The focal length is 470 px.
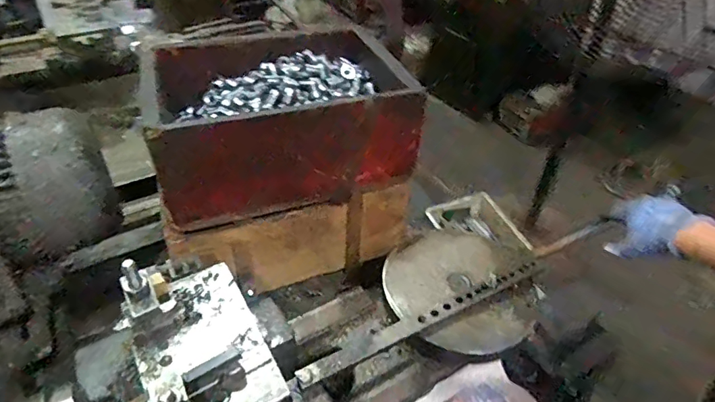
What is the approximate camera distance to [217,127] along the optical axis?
0.544 metres

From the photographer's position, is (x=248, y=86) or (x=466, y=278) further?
(x=248, y=86)

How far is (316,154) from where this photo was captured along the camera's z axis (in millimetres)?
611

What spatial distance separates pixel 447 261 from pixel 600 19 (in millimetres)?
393

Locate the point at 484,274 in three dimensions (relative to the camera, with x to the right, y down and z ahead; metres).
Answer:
(0.160, 0.092, 0.603)

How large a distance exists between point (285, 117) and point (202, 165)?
0.386 feet

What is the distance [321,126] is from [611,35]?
0.427 m

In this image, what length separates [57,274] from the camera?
0.657 meters

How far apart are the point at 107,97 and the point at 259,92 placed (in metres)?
0.663

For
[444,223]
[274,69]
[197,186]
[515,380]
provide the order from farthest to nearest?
[444,223] → [274,69] → [515,380] → [197,186]

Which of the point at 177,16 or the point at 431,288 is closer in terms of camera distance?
the point at 431,288

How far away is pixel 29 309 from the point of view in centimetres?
59.1

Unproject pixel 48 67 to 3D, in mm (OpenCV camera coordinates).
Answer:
(-711, -309, 1066)

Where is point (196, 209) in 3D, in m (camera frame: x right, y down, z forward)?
(-0.206, 0.009, 0.604)

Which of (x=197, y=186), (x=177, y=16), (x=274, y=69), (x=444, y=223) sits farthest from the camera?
(x=177, y=16)

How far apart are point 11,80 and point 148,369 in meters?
0.955

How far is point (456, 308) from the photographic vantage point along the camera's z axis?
560mm

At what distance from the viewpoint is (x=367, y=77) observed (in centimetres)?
73.6

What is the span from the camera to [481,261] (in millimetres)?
619

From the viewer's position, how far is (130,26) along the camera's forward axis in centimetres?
120.7

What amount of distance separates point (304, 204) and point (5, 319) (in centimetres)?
38.7

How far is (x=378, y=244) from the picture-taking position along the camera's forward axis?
78.4 centimetres

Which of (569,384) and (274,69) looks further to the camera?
(274,69)
